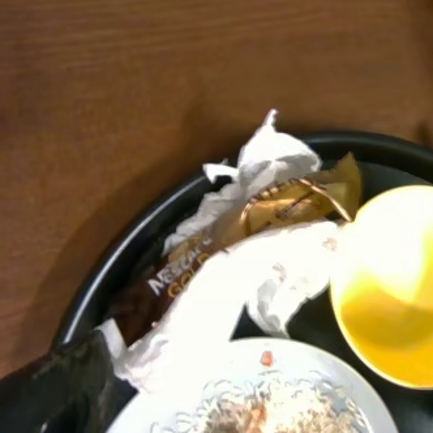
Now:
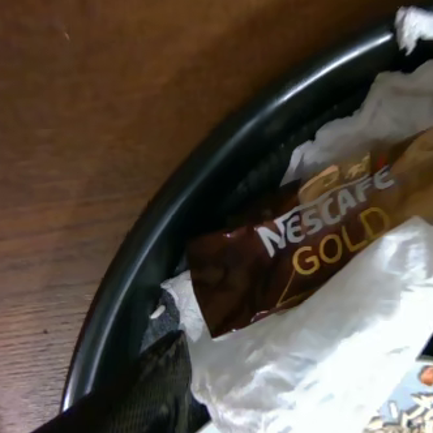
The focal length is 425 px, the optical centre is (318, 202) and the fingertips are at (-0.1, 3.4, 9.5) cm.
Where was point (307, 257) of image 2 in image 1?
[175, 288]
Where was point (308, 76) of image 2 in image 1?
[166, 200]
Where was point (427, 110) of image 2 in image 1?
[228, 207]
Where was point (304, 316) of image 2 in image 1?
[172, 307]
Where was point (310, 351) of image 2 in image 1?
[175, 321]
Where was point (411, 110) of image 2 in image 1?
[222, 208]
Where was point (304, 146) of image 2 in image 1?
[171, 236]
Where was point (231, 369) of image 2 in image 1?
[137, 350]
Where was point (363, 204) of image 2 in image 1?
[199, 254]
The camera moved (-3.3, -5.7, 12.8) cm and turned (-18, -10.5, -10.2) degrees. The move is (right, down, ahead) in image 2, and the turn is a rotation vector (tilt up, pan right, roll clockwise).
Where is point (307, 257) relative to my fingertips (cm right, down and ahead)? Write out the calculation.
Match in image 1: (175, 288)
Lens distortion: small
Without the rotation = (175, 288) rotated by (18, 10.5, 10.2) degrees = (258, 134)
Shift in y = 134 − 257 = -123 px
Pixels from centre = 134 − 202 = -68 px
Depth = (focal length × move down − pixels from centre × move ahead) ÷ shift = (425 × (-5.7) − (-68) × 12.8) ÷ (-123) = (-2422.5 − (-870.4)) ÷ (-123) = -1552.1 ÷ (-123) = 12.6 cm
Right of the camera = (x − centre x) × depth ÷ focal length = (307 − 318) × 12.6 ÷ 425 = -0.3 cm
Down from the camera = (y − centre y) × depth ÷ focal length = (257 − 202) × 12.6 ÷ 425 = 1.6 cm
From the fingertips = (right, down, depth) − fingertips = (-0.3, 1.6, 12.6) − (-0.1, 3.4, 9.5) = (-0.2, -1.8, 3.1) cm
Between the fingers? no
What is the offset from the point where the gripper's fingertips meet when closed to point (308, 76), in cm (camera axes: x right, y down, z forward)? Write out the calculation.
Match in image 1: (166, 200)
Lens distortion: small
Without the rotation = (166, 200) rotated by (18, 10.5, 10.2) degrees = (258, 44)
Shift in x = 258 − 308 = -50 px
Pixels from centre = 258 − 318 = -60 px
Depth = (focal length × move right − pixels from centre × move ahead) ÷ shift = (425 × (-3.3) − (-60) × 12.8) ÷ (-50) = (-1402.5 − (-768)) ÷ (-50) = -634.5 ÷ (-50) = 12.7 cm
Right of the camera = (x − centre x) × depth ÷ focal length = (308 − 318) × 12.7 ÷ 425 = -0.3 cm
Down from the camera = (y − centre y) × depth ÷ focal length = (76 − 202) × 12.7 ÷ 425 = -3.8 cm
From the fingertips = (right, down, depth) − fingertips = (-0.3, -3.8, 12.7) − (-0.1, 3.4, 9.5) = (-0.2, -7.2, 3.2) cm
Between the fingers? no
